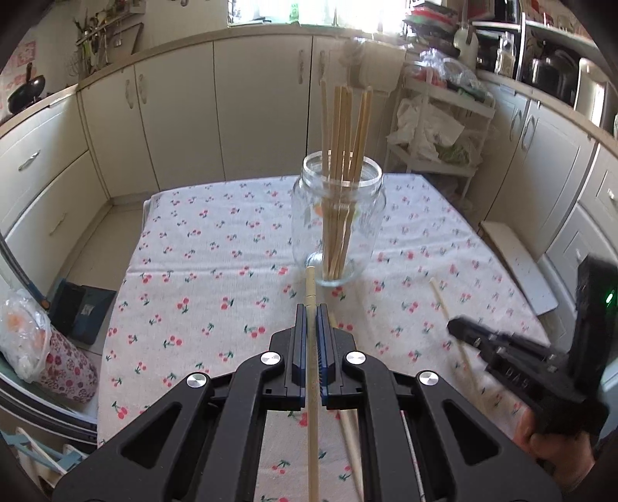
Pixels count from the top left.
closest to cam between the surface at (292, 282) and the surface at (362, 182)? The surface at (362, 182), it seems.
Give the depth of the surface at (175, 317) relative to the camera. Its depth is about 20.5 cm.
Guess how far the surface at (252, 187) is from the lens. 37.5 cm from the camera.
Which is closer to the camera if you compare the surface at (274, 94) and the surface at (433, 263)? The surface at (433, 263).
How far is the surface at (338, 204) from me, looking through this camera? It's roughly 18.2 cm from the lens.
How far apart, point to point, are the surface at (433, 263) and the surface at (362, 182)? roughly 16.9 cm
